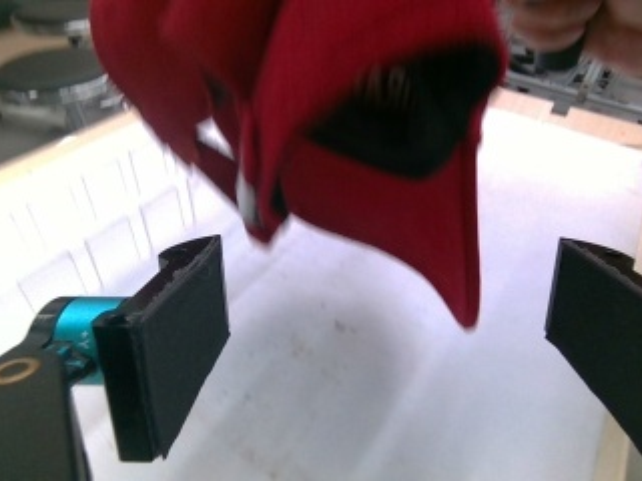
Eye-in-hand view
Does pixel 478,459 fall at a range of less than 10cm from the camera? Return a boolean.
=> False
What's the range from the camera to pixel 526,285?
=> 32.0cm
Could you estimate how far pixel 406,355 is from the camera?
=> 27.8cm
